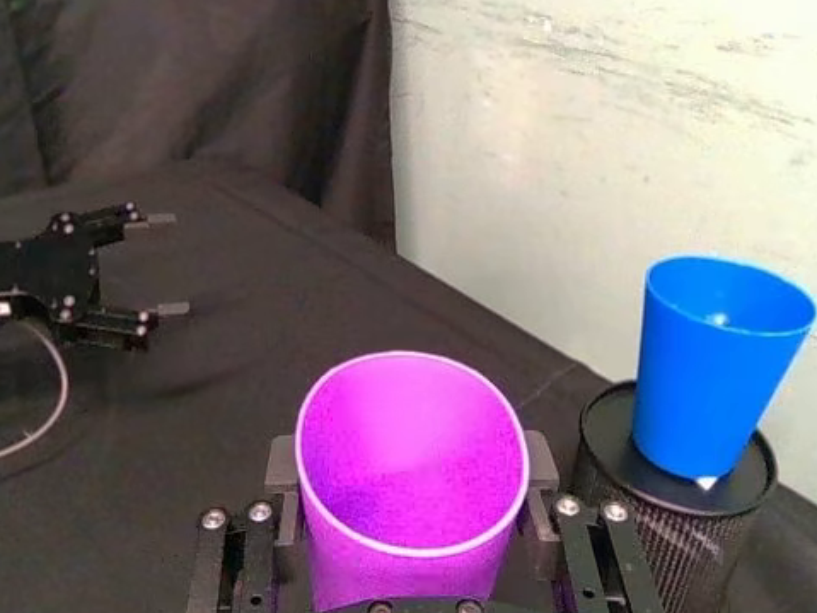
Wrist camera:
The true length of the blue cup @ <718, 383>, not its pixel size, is 9.5cm.
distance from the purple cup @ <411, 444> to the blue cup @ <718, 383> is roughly 15.1cm
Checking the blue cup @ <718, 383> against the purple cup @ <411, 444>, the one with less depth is the purple cup.
